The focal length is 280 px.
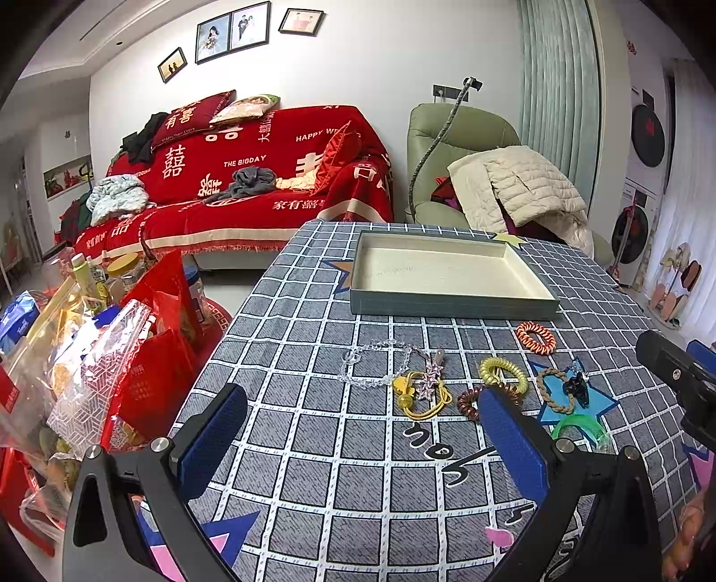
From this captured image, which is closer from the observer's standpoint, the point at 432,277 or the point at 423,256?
the point at 432,277

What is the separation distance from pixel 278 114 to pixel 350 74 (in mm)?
585

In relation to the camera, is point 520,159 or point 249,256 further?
point 249,256

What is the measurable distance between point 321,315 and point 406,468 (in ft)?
0.683

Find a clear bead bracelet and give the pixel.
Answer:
(378, 363)

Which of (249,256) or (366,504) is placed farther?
(249,256)

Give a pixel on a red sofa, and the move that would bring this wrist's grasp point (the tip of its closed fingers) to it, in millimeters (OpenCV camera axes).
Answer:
[251, 188], offset (-579, -656, 1151)

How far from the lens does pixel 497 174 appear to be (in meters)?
0.788

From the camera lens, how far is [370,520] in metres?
0.147

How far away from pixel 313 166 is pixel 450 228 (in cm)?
118.9

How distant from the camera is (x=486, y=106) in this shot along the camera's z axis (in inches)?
56.50

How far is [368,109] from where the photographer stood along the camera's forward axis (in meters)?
1.536

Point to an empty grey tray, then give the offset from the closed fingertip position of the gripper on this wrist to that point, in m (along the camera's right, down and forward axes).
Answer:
(452, 309), offset (0.112, -0.031, 0.195)

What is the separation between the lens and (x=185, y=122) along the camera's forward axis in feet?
4.359

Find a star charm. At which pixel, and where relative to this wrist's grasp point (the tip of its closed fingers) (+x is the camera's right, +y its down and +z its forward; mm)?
(423,394), offset (57, 46, 110)

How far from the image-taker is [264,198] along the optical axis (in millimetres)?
1195

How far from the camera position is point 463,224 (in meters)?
0.830

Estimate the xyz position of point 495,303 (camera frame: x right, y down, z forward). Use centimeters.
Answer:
(16.8, -0.4, 31.6)

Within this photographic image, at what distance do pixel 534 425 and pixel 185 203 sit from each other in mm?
1920

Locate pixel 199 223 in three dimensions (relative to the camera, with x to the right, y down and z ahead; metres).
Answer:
(-0.809, -0.417, 1.166)

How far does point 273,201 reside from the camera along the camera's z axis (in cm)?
116.6
